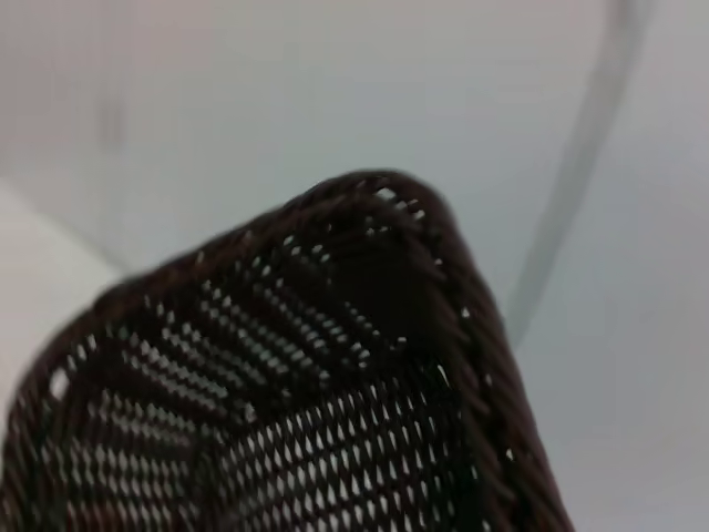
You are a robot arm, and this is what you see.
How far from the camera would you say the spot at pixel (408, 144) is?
41.2 cm
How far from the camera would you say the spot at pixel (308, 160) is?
46.8 cm
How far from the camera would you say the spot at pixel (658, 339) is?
34.2 cm
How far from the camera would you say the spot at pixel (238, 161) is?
51.4 cm
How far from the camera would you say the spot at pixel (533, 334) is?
39.3 cm
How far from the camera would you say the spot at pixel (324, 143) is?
45.5 cm
